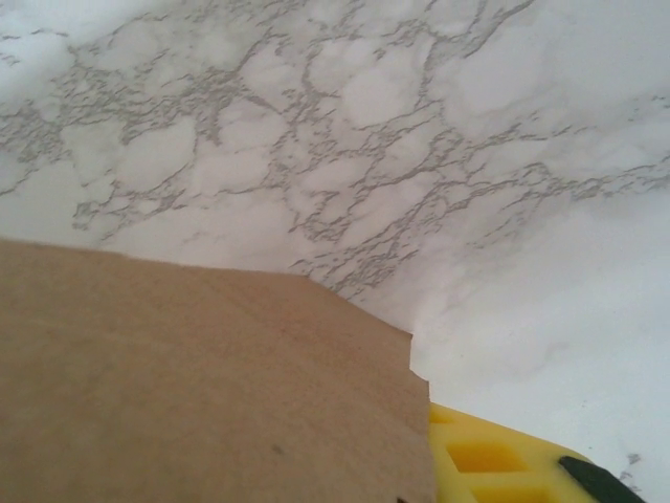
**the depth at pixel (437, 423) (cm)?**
7.5 centimeters

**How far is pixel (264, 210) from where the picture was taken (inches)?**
6.3 inches

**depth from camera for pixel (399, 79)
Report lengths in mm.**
152 millimeters

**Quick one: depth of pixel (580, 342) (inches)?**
5.3 inches

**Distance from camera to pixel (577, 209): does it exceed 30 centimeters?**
No

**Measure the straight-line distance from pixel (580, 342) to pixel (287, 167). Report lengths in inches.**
4.7 inches

